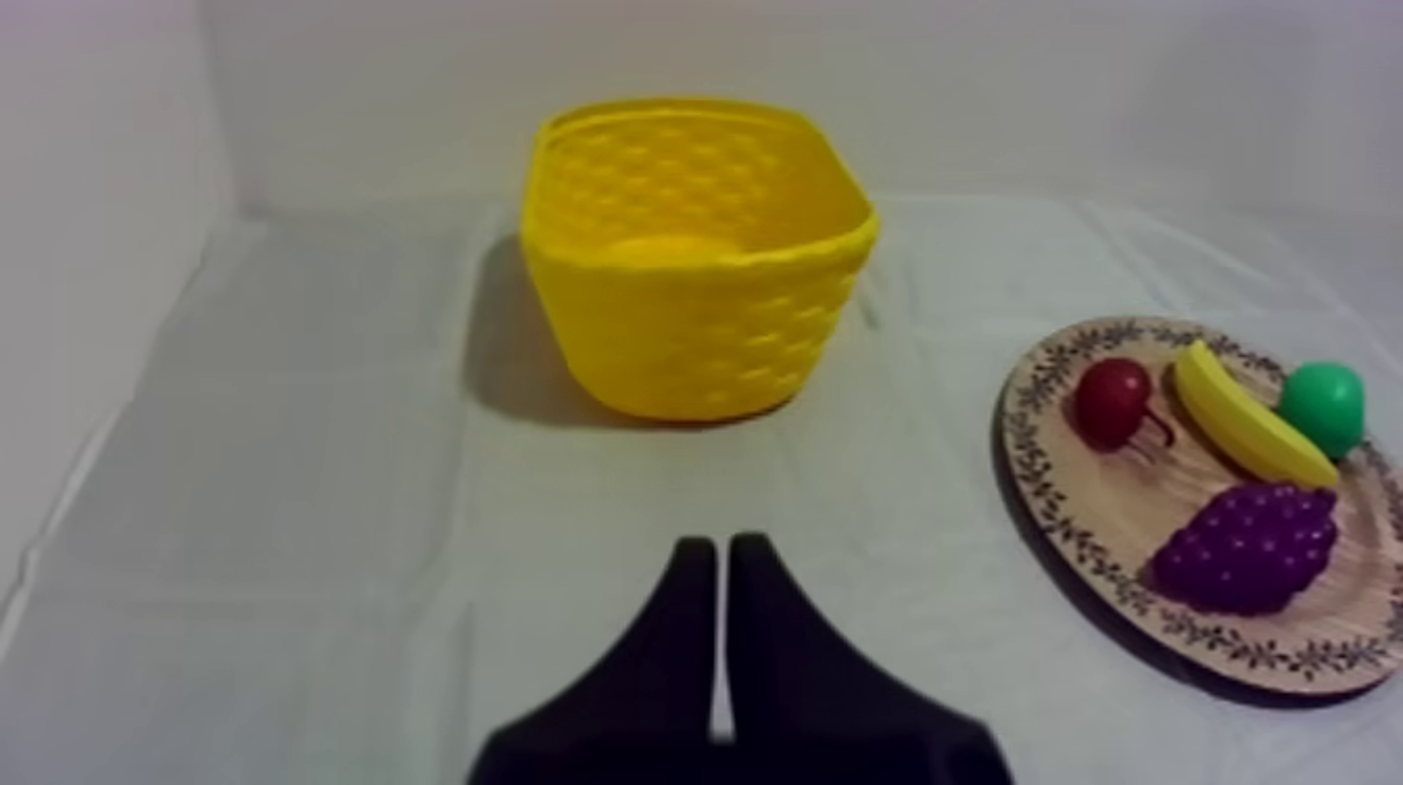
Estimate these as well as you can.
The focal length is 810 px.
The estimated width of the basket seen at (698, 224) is 6.7 inches.
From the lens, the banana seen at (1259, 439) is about 16.3 inches away.
